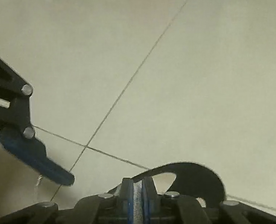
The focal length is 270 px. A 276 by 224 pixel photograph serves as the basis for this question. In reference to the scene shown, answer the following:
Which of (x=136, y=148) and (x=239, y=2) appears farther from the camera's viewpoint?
(x=239, y=2)

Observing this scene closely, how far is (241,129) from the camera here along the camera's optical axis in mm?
321

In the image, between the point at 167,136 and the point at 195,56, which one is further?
the point at 195,56

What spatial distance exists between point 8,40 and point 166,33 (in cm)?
32.6

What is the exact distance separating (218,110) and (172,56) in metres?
0.13

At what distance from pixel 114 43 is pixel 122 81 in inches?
3.92

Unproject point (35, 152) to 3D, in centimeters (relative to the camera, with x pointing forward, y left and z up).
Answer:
(17.9, 7.2, -2.8)

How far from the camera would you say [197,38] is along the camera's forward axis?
45.6cm

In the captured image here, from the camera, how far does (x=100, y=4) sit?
0.57 meters

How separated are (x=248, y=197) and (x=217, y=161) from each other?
5.5 centimetres

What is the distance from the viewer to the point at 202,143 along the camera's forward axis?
313mm

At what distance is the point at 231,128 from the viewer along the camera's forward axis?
32.4 cm

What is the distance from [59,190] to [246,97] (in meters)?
0.27

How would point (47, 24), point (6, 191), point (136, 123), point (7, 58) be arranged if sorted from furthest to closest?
point (47, 24), point (7, 58), point (136, 123), point (6, 191)

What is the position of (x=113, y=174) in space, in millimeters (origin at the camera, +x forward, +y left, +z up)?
(295, 27, -69)

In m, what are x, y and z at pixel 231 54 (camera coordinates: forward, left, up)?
(0.422, -0.154, 0.095)

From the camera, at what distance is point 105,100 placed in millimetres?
371

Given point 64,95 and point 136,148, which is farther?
point 64,95

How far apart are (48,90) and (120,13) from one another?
24.5 cm

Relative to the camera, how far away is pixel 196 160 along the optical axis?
29.8 cm

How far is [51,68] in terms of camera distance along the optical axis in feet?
1.42

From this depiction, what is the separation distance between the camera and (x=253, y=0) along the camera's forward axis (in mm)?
558

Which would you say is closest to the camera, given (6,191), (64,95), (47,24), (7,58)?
(6,191)
